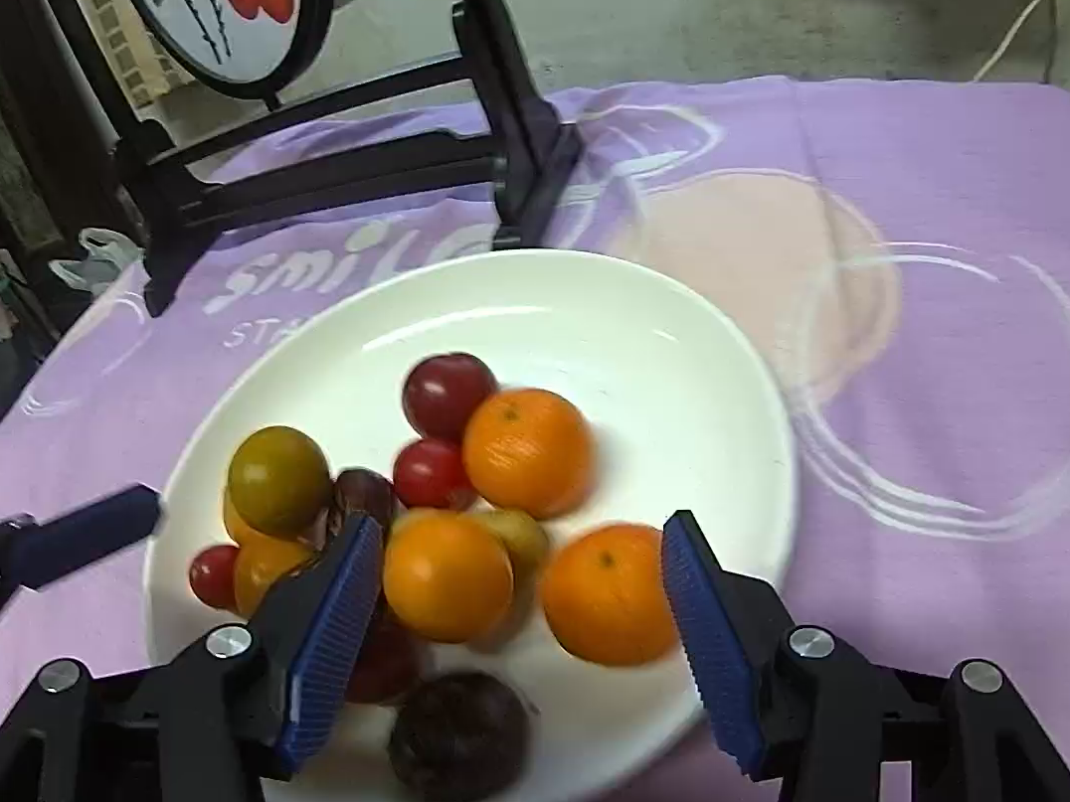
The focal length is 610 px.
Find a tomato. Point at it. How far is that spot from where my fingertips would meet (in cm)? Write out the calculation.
Where the fingertips would meet: pixel (529, 536), depth ≈ 12.9 cm
Tomato: pixel (445, 388), depth ≈ 22.9 cm
Forward = object depth − fingertip depth = 22.9 − 12.9 = 10.0 cm
Right of the fingertips ≈ -3.1 cm
Down from the fingertips ≈ -2.9 cm
Distance = √(forward² + right² + down²) = √(10.0² + (-3.1)² + (-2.9)²) = 10.9 cm
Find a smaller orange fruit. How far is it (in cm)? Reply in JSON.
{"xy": [268, 559], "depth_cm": 19.1}
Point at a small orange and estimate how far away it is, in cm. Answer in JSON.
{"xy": [445, 571], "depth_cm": 15.5}
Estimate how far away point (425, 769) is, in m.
0.136
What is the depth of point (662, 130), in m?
0.382
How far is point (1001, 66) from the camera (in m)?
0.621
